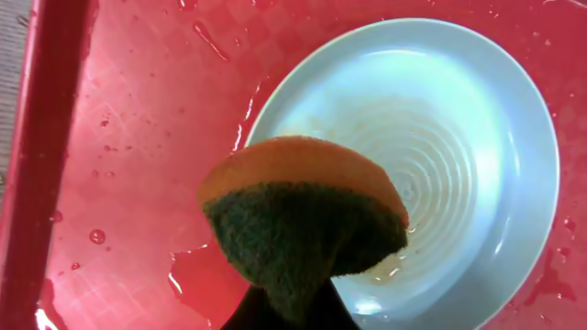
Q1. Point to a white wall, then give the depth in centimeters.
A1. I can't find the white wall in this picture.

Q2. Say the depth of the red tray floor near (119, 137). Use a full sentence.
A2. In this image, the depth of the red tray floor near (119, 137) is roughly 14.7 centimeters.

